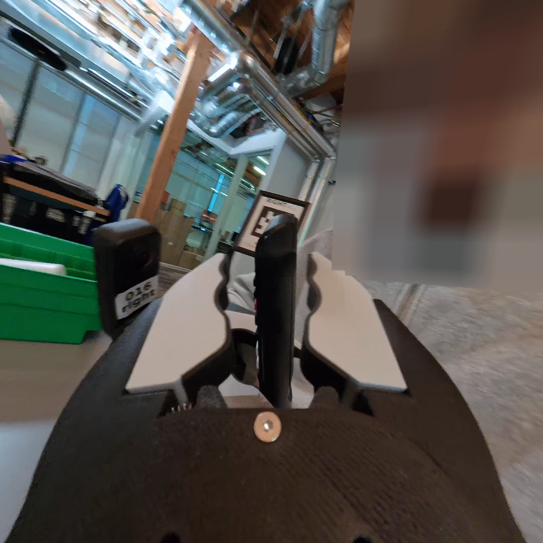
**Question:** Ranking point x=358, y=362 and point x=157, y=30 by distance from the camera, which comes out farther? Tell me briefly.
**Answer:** Looks like point x=157, y=30.

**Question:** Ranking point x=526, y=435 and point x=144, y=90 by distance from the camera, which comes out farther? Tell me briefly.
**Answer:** Looks like point x=144, y=90.

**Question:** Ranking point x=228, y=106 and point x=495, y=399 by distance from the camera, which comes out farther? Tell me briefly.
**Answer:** Looks like point x=228, y=106.

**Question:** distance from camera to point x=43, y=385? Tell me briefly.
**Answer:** Depth: 251 millimeters.

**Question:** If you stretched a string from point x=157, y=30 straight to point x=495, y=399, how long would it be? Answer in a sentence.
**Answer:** My estimate is 4505 millimeters.

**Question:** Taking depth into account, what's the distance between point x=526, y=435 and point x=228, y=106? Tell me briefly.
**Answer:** Estimated: 3764 millimeters.

